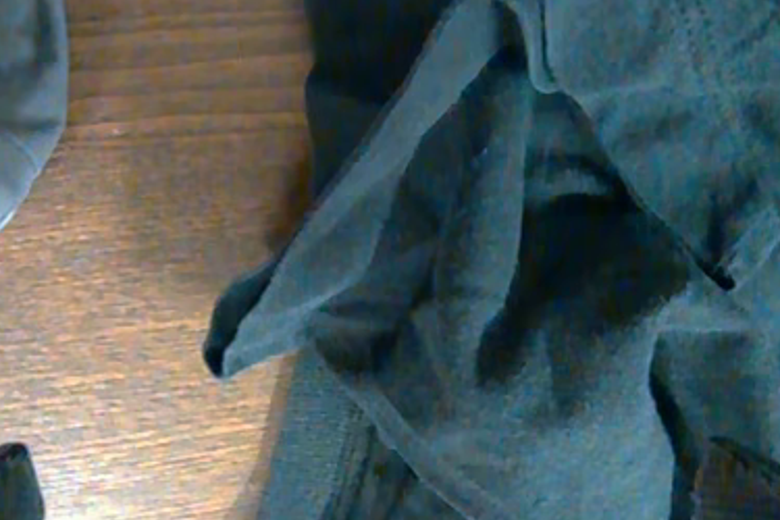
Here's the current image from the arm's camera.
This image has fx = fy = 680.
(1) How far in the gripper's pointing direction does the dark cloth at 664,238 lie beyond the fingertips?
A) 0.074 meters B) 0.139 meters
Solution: A
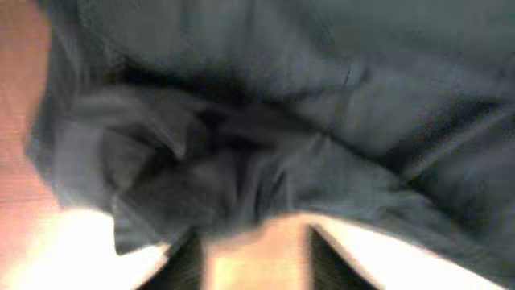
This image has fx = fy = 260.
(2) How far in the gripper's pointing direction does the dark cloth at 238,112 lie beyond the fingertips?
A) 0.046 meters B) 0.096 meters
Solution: B
